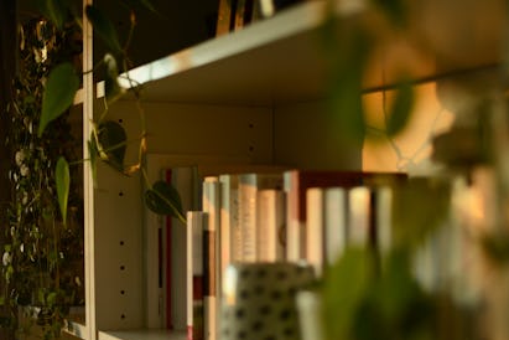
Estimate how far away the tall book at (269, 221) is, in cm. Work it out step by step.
Edges: (271, 189), (271, 261)
Real size ≈ 8.7 cm
Size in pixels = 261 - 189 = 72 px
Focal length ≈ 1480 px
Depth = focal length × real size / size in pixels = 1480 × 8.7 / 72 = 178.8 cm
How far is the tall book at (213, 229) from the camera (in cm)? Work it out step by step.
Edges: (211, 176), (211, 296)
Real size ≈ 15.5 cm
Size in pixels = 296 - 176 = 120 px
Depth = focal length × real size / size in pixels = 1480 × 15.5 / 120 = 191.2 cm
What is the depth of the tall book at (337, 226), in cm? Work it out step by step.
Edges: (335, 187), (335, 260)
Real size ≈ 7.9 cm
Size in pixels = 260 - 187 = 73 px
Depth = focal length × real size / size in pixels = 1480 × 7.9 / 73 = 160.2 cm
